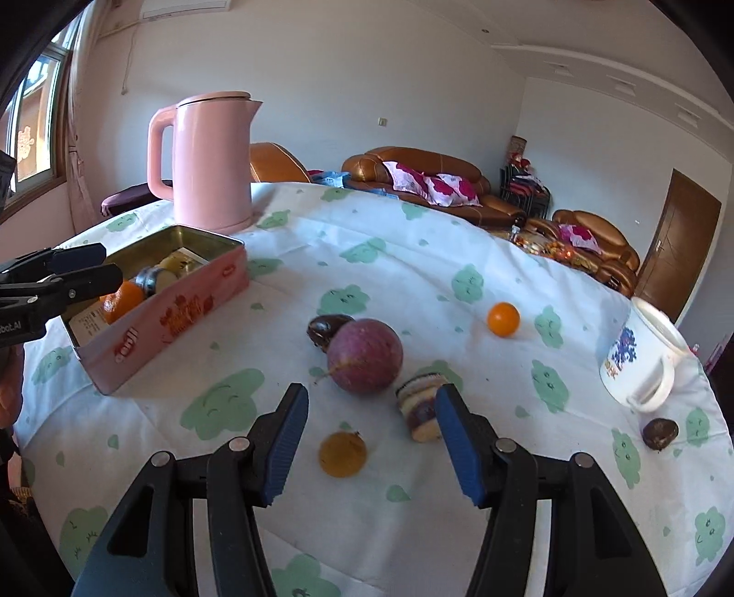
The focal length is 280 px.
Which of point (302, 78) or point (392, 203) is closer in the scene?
point (392, 203)

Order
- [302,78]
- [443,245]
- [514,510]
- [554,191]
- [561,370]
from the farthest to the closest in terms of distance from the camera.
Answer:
[554,191] → [302,78] → [443,245] → [561,370] → [514,510]

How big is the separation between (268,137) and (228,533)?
8.805 feet

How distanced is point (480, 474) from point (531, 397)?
182mm

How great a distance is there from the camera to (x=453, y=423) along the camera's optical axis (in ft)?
0.295

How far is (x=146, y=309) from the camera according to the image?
166mm

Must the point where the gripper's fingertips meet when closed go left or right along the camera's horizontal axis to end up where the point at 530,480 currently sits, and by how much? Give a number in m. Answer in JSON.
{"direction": "right", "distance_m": 0.041}

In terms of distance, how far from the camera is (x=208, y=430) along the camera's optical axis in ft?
0.481

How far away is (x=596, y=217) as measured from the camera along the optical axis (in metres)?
2.587

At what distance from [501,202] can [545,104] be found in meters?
2.146

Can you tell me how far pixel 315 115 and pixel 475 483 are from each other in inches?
111.01

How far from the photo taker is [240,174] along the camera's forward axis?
361 millimetres

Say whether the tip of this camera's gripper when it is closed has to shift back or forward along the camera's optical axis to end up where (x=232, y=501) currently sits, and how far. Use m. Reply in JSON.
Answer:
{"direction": "back", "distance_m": 0.081}

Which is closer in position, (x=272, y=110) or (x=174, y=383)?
(x=174, y=383)

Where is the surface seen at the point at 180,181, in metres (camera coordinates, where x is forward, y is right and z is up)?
(0.327, -0.295, 0.209)

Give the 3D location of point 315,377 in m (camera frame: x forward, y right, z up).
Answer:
(0.200, -0.040, -0.045)

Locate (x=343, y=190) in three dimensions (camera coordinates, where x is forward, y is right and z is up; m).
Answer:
(0.442, -0.046, 0.213)

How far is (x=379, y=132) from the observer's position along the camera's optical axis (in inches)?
98.33

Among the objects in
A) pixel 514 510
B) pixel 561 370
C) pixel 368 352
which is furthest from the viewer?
pixel 561 370

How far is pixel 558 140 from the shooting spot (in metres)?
2.873

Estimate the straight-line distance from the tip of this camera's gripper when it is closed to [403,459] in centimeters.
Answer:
6.1

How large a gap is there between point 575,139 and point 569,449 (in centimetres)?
459.0

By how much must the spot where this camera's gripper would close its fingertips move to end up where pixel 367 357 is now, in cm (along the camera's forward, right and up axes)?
(3.8, -0.3, 1.2)

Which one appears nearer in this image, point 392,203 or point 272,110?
point 392,203

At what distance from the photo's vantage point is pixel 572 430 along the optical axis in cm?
18.0

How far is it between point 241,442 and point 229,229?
0.403 meters

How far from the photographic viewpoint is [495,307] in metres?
0.278
